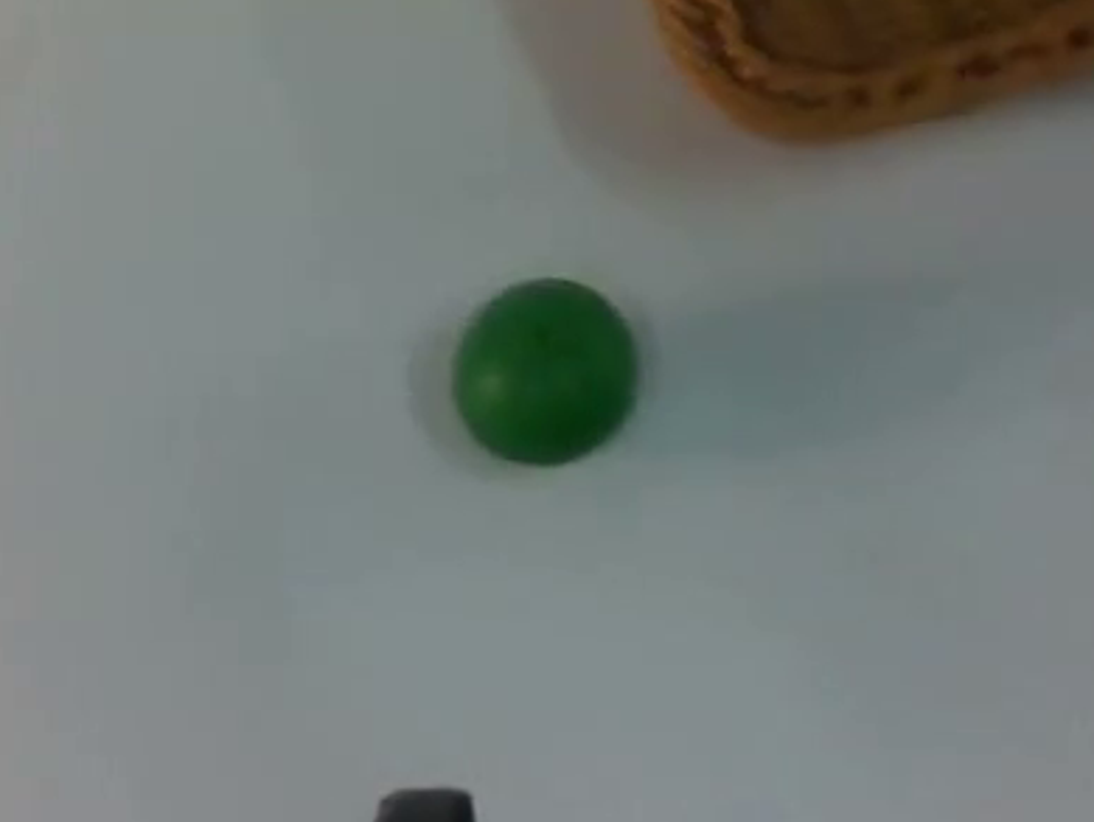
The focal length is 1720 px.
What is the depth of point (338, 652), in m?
0.391
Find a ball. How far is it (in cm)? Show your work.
Location: (548, 368)
Edge pixels: (453, 373), (638, 373)
Size in the image = 638 - 453 = 185 px
True size ≈ 4.2 cm
Depth = focal length * true size / size in the image = 1720 * 4.2 / 185 = 39.0 cm
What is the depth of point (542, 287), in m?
0.396
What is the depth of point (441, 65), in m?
0.447
